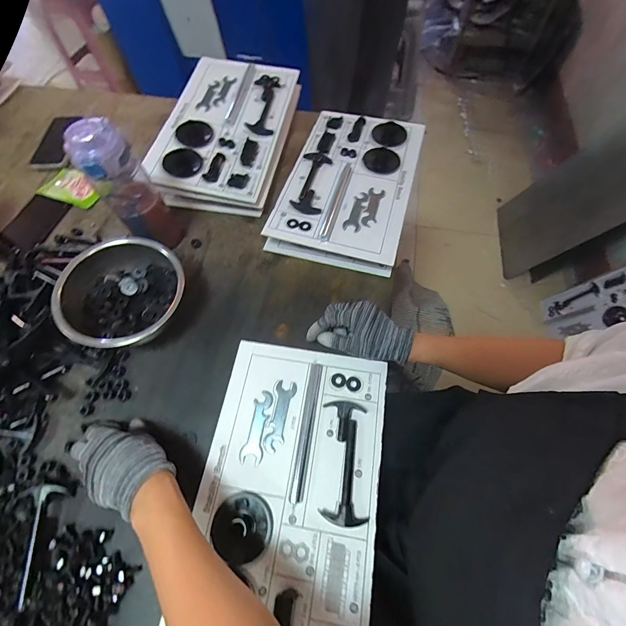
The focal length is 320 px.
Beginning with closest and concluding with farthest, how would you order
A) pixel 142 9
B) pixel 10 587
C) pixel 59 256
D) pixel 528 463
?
pixel 528 463
pixel 10 587
pixel 59 256
pixel 142 9

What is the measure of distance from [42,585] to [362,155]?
78.7cm

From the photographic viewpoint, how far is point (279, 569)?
374 millimetres

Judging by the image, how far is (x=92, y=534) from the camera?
0.401 meters

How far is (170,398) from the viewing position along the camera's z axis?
1.560 ft

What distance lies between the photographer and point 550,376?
0.280 meters

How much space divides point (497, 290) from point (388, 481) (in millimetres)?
1194

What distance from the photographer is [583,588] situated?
165 mm

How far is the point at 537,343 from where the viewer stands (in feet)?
1.358

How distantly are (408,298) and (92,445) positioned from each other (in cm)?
101.6

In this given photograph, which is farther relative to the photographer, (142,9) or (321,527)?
(142,9)

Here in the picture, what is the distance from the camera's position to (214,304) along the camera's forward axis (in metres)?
0.541

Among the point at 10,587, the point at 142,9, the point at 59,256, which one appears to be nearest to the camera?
the point at 10,587

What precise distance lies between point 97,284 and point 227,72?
530 mm

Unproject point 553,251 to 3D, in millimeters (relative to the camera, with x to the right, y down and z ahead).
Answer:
(873, -224, 1158)

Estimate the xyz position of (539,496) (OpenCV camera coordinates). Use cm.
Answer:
(14.9, 12.1, 21.0)

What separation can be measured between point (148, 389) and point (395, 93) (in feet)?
6.626

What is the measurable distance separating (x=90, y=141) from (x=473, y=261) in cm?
143.5

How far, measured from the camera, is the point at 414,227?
1.502 meters

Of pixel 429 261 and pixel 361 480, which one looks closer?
pixel 361 480

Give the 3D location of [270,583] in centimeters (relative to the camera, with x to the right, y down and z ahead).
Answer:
(-4.8, 30.9, 36.8)

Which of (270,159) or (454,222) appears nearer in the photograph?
(270,159)

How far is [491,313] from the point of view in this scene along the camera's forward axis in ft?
4.406
